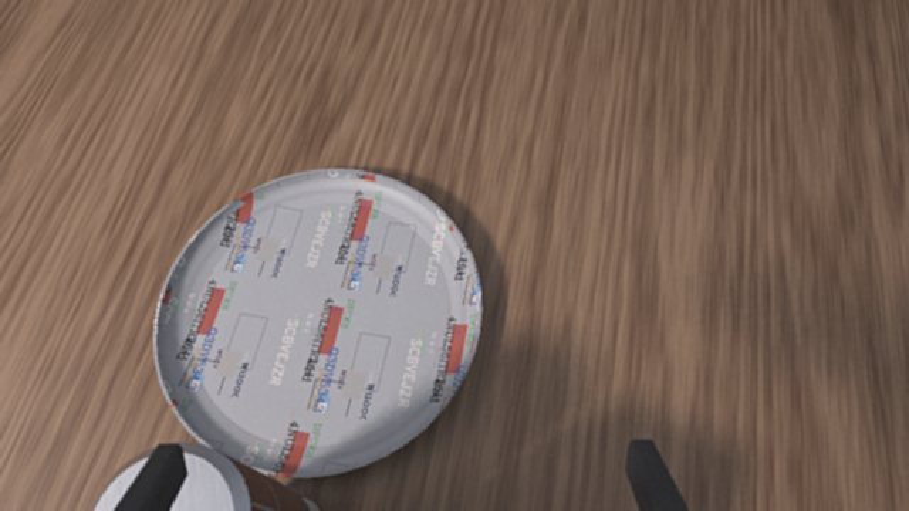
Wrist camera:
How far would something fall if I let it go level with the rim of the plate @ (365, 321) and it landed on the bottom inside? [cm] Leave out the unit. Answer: 1.1
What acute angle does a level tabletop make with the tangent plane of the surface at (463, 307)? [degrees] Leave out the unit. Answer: 22
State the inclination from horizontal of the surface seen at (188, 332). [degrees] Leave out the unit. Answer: 15
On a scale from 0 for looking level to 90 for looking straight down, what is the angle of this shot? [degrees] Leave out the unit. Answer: 63
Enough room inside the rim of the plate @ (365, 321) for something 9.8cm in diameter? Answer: Yes
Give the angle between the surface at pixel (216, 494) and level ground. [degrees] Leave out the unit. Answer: 0
